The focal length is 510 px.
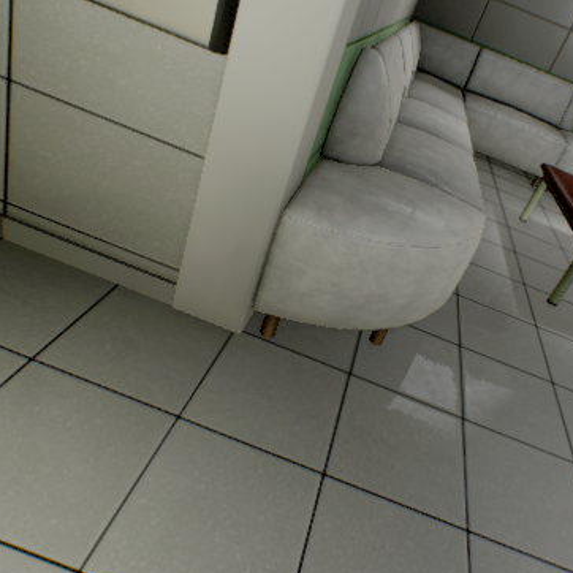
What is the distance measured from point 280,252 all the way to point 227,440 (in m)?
0.65

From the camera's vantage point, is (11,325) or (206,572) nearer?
(206,572)

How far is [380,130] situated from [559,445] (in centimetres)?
158

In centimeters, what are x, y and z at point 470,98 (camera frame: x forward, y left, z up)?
(526, -205, 209)

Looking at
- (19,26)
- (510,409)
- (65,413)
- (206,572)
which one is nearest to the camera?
(206,572)

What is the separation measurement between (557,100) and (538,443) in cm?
487

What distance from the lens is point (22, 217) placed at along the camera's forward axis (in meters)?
2.14

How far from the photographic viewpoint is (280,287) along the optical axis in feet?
6.33

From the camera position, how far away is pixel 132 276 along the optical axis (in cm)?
212

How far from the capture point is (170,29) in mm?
1551

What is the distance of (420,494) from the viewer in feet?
5.57

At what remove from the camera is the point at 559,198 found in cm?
340

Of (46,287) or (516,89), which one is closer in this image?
(46,287)

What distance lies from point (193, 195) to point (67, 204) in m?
0.53

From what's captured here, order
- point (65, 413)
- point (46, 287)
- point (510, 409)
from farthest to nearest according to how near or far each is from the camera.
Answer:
point (510, 409)
point (46, 287)
point (65, 413)

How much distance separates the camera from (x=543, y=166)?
3982 mm

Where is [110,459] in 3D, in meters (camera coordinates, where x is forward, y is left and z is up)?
(1.54, 0.48, -0.48)

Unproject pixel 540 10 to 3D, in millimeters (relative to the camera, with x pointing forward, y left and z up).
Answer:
(5225, -2893, 3151)

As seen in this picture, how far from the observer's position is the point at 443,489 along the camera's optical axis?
68.4 inches

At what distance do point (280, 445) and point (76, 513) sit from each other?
0.60 meters

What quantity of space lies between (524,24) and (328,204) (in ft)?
16.8

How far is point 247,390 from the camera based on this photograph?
1.88 metres

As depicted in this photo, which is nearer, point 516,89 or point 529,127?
point 529,127
